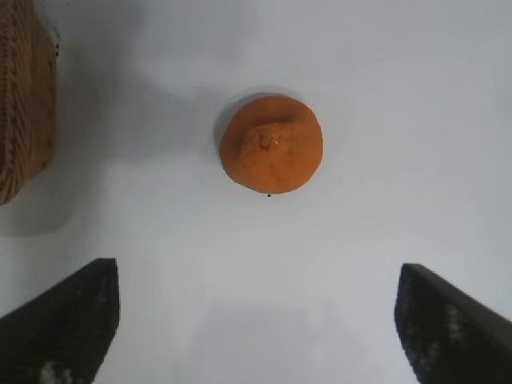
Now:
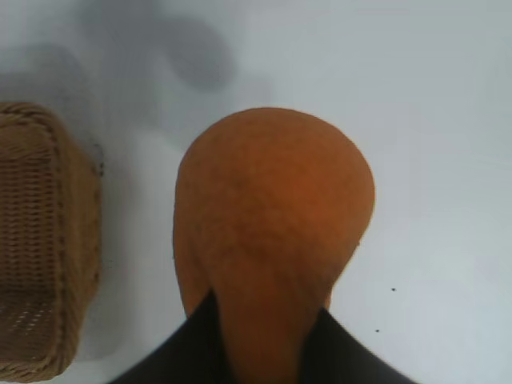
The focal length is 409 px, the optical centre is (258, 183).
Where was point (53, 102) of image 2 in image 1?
out of view
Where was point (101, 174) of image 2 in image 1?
[56, 53]
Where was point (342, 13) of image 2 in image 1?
out of view
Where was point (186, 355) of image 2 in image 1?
on the gripper
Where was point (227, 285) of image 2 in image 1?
on the gripper
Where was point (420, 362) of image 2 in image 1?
[350, 205]
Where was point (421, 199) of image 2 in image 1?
[346, 61]
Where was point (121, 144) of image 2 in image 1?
[73, 25]
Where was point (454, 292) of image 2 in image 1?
[377, 141]
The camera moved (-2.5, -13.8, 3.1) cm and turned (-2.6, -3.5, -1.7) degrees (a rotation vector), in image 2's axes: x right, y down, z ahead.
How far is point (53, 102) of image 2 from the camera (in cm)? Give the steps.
In image 1: out of view, so can't triangulate
Estimated depth ≈ 37.3 cm
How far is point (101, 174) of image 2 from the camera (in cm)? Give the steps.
In image 1: (56, 53)
Lens distortion: small
With the camera's turn undone = (56, 53) rotated by (2.6, 3.5, 1.7) degrees = (87, 31)
Shift in y = 31 - 174 = -143 px
Pixels from centre = 31 - 183 = -152 px
Depth = (focal length × move down - pixels from centre × move ahead) / shift = (409 × (-13.8) - (-152) × 3.1) / (-143) = (-5644.2 - (-471.2)) / (-143) = -5173 / (-143) = 36.2 cm
